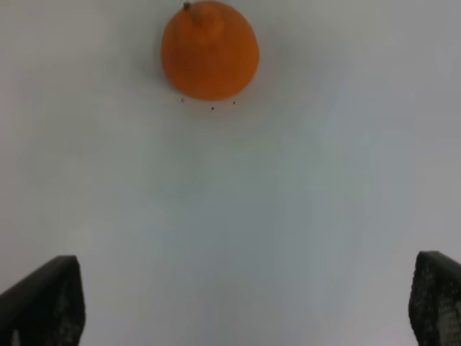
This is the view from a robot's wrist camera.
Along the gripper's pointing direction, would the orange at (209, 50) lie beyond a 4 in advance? yes
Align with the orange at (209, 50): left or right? Left, judging by the image.
